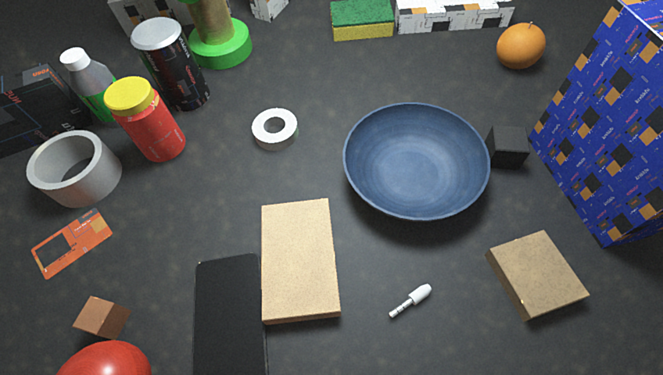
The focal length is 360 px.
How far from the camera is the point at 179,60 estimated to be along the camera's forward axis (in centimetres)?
48.9

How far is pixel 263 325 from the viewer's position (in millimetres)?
385

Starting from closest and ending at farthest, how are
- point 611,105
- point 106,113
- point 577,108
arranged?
point 611,105 → point 577,108 → point 106,113

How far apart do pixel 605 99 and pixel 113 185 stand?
59.3 centimetres

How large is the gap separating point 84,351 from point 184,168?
0.827 feet

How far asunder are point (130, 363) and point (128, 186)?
0.828ft

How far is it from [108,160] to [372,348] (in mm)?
408

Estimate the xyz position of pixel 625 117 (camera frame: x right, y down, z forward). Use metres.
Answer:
(0.282, -0.067, 0.348)

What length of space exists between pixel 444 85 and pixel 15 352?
0.64 m

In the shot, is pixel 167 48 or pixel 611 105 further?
pixel 167 48

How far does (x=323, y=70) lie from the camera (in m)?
0.60

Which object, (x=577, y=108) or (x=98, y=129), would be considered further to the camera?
(x=98, y=129)

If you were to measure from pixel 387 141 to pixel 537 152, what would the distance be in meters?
0.20

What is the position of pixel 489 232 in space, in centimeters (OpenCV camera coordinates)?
(18.8, 5.4, 43.4)

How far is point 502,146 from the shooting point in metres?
0.45

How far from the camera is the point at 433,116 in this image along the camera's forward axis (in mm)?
491

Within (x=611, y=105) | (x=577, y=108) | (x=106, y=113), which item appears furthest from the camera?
(x=106, y=113)

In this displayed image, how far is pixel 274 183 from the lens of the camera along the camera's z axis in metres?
0.49

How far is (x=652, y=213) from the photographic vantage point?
1.127 feet

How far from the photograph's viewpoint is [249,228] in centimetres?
45.3

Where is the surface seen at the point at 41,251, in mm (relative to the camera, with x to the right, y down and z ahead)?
(-360, 80, 451)

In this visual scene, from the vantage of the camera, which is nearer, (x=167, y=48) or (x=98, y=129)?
(x=167, y=48)

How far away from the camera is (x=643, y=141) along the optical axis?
1.104ft
